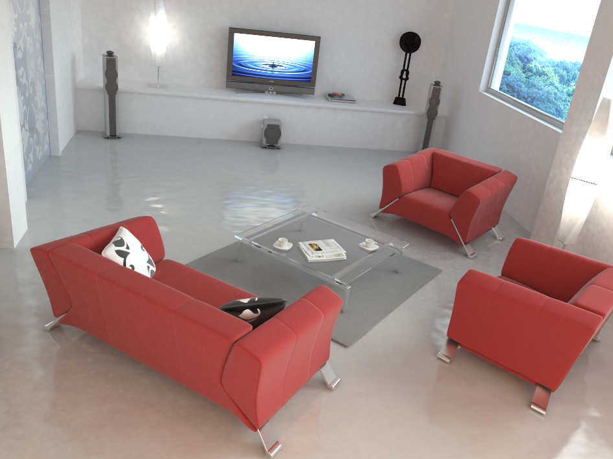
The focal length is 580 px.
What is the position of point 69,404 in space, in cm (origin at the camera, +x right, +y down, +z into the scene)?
(-139, 103, 342)

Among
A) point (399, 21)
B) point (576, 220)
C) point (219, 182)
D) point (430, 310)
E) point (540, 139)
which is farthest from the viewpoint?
point (399, 21)

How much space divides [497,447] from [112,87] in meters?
6.55

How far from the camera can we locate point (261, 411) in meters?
3.17

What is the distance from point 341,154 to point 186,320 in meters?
5.87

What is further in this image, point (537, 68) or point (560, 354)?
point (537, 68)

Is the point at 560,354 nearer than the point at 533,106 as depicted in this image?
Yes

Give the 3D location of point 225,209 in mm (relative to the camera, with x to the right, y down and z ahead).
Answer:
(-876, -215, 6255)

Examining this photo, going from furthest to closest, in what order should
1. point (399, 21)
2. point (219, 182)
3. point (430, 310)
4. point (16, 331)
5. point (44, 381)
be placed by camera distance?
point (399, 21) → point (219, 182) → point (430, 310) → point (16, 331) → point (44, 381)

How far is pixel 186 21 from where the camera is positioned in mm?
8414

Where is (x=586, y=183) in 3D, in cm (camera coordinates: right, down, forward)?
(248, -41, 506)

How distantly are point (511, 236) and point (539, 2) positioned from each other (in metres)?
2.85

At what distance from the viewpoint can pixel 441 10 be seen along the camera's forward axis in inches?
350

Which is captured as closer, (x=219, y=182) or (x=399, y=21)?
(x=219, y=182)

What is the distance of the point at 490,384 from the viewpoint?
4.01 meters

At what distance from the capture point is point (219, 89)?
8.71m

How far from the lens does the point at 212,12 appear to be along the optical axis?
842cm

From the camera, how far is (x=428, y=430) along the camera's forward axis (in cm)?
353

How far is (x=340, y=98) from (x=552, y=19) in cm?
330

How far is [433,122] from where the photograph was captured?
866 centimetres

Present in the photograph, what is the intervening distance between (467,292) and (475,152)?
14.7ft

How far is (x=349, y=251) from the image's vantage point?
499 centimetres

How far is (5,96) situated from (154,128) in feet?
12.5
